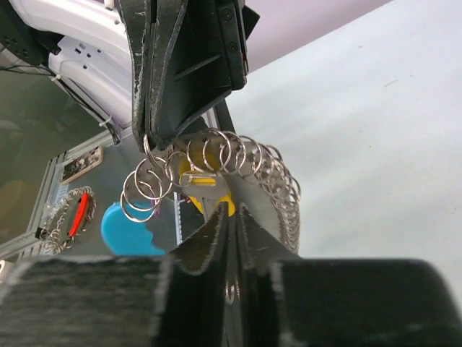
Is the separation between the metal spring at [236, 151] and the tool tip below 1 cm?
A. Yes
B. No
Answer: B. No
